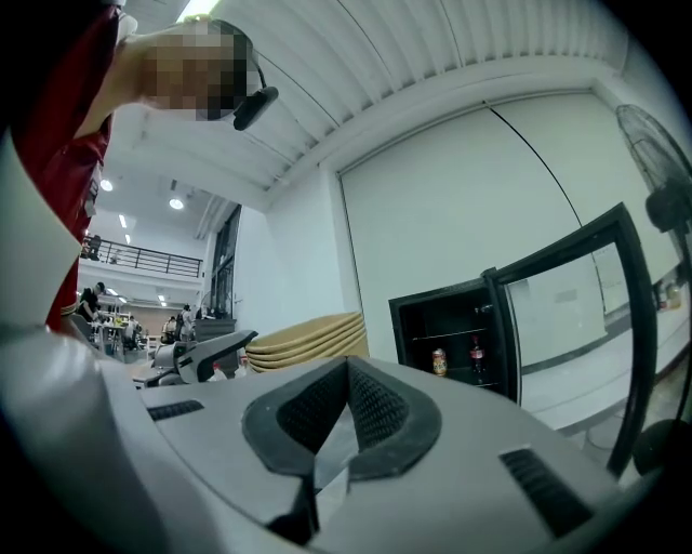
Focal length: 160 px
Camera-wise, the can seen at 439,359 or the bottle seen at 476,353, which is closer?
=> bottle
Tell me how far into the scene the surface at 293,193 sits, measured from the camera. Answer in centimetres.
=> 196.3
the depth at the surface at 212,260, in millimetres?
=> 5161
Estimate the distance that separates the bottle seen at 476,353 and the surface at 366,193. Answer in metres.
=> 1.583
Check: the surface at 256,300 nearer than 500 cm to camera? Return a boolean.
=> true
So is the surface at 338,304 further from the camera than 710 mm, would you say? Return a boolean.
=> true
